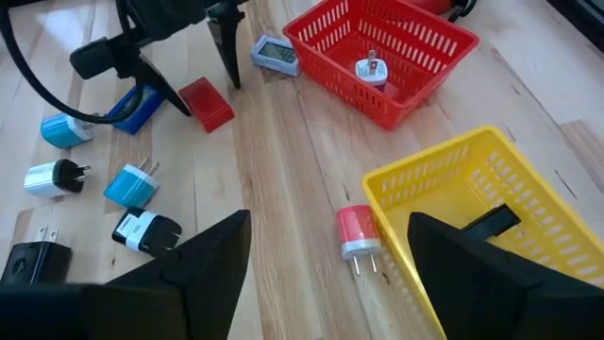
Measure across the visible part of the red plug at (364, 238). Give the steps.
True span ≈ 2.8 cm
Endpoints: (341, 243), (378, 236)
Span in the image = √((378 - 341)² + (243 - 236)²) = 38 px
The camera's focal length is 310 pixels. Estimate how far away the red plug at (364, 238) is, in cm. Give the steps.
Distance from the camera = focal length · true span / span in the image = 310 · 2.8 / 38 = 22.8 cm
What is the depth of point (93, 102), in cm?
36.4
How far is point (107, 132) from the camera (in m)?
0.339
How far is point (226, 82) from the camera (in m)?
0.359
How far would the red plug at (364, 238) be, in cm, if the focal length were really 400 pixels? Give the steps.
Distance from the camera = focal length · true span / span in the image = 400 · 2.8 / 38 = 29.5 cm
